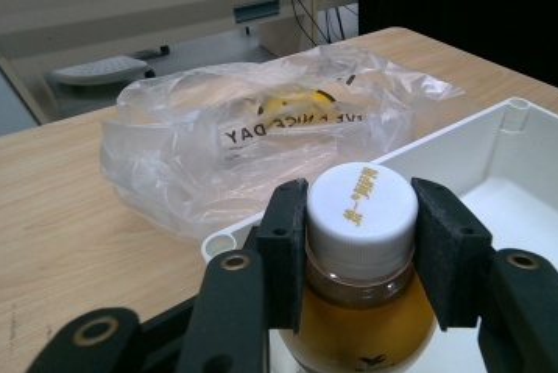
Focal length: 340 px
Q1. Seen from the camera, which is farther off, the juice bottle or the white tray?
A1. My answer is the white tray.

Q2. Tell me if the white cap would slide into a 1 cm opening without touching the sides.
A2. no

Q3. What's the z-distance of the white cap from the camera?
A3. 9.1 cm.

